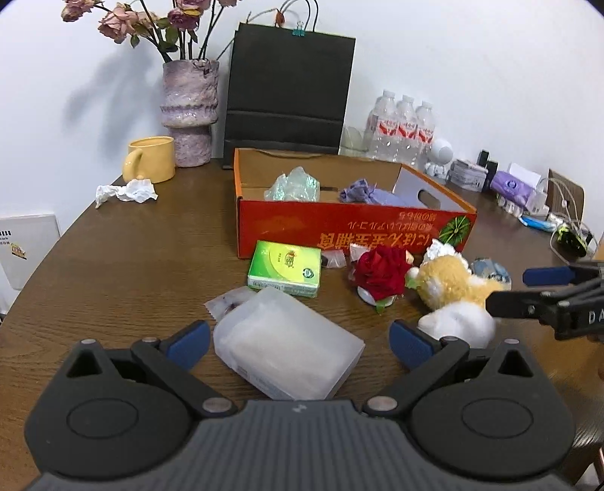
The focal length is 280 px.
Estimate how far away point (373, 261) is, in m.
0.254
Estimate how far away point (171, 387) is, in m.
0.063
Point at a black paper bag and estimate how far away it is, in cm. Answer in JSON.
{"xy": [287, 87], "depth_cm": 50.7}
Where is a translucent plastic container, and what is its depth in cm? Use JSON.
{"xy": [289, 348], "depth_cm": 16.6}
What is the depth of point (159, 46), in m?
0.385
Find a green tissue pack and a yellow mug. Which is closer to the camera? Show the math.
Green tissue pack: at (285, 268), depth ≈ 26.1 cm
Yellow mug: at (151, 159), depth ≈ 43.9 cm
Depths: 26.1 < 43.9
Answer: green tissue pack
